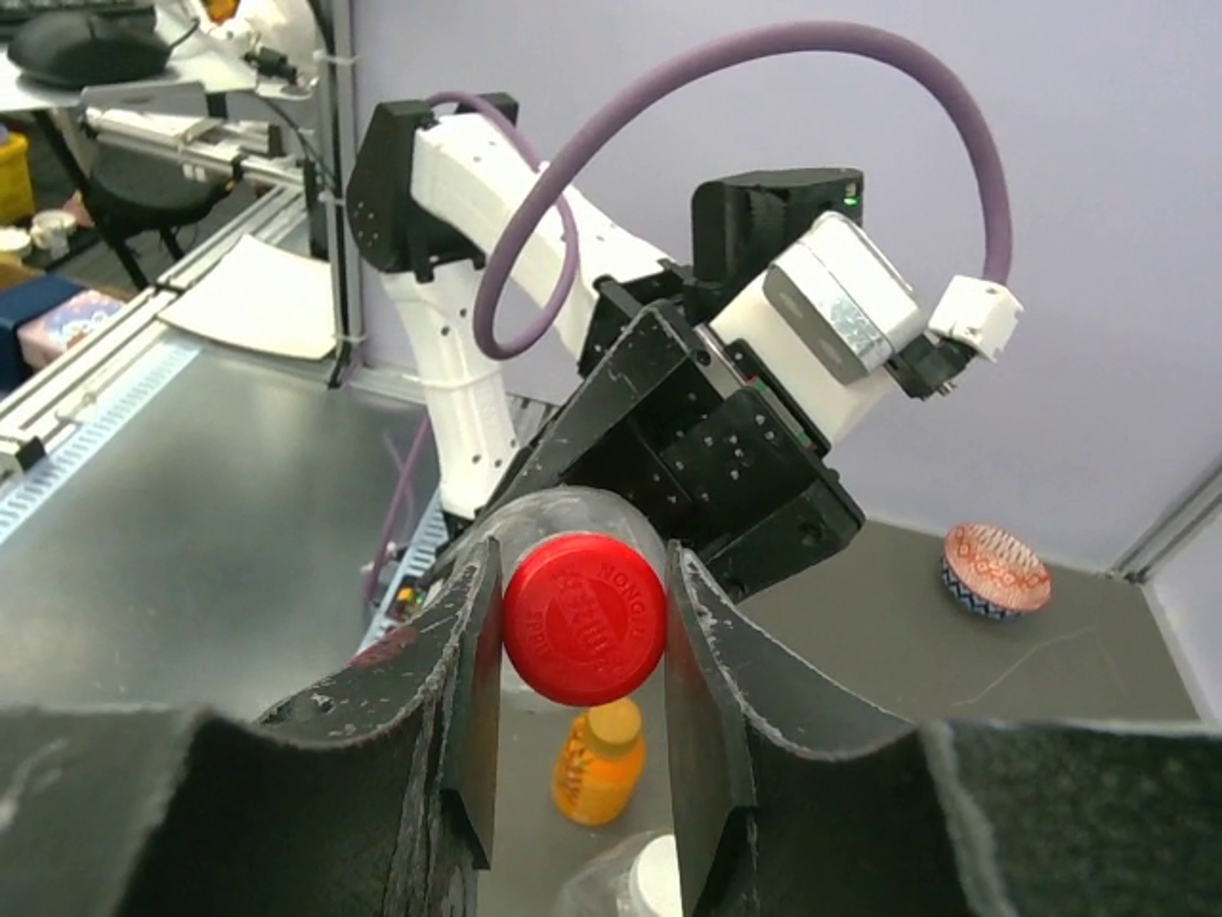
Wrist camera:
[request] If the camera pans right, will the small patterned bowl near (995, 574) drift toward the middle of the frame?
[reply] yes
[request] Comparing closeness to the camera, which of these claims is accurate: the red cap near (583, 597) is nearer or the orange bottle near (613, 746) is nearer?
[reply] the orange bottle is nearer
